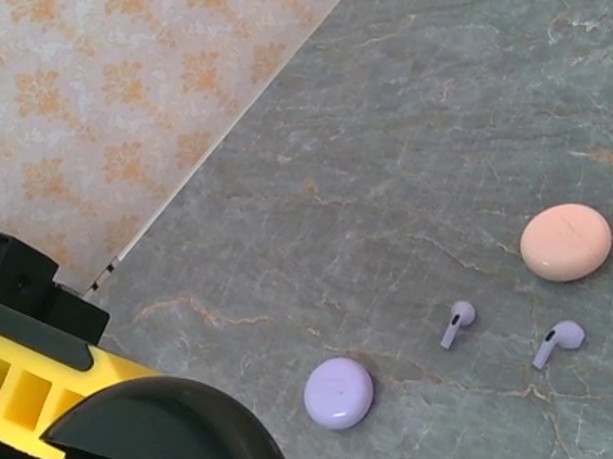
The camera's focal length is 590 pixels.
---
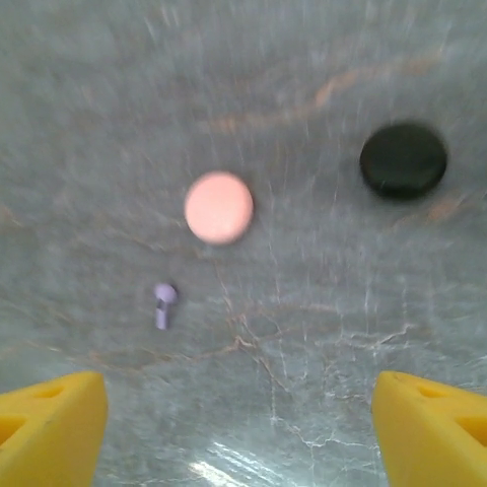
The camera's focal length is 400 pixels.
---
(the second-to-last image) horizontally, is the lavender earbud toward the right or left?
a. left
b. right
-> b
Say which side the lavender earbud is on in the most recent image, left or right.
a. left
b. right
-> a
